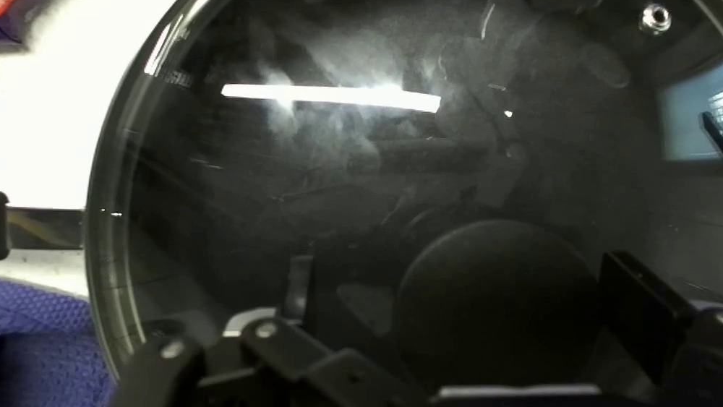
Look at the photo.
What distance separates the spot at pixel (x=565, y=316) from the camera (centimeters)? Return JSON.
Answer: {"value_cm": 14.8}
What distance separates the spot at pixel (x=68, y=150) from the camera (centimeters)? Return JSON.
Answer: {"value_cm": 25.4}
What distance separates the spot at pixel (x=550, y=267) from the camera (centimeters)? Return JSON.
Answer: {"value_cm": 14.7}
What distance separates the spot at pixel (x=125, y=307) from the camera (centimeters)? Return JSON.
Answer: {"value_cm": 21.6}
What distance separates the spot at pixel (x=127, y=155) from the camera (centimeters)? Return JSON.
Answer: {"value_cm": 20.8}
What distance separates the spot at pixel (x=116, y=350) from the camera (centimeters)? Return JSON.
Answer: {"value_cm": 21.1}
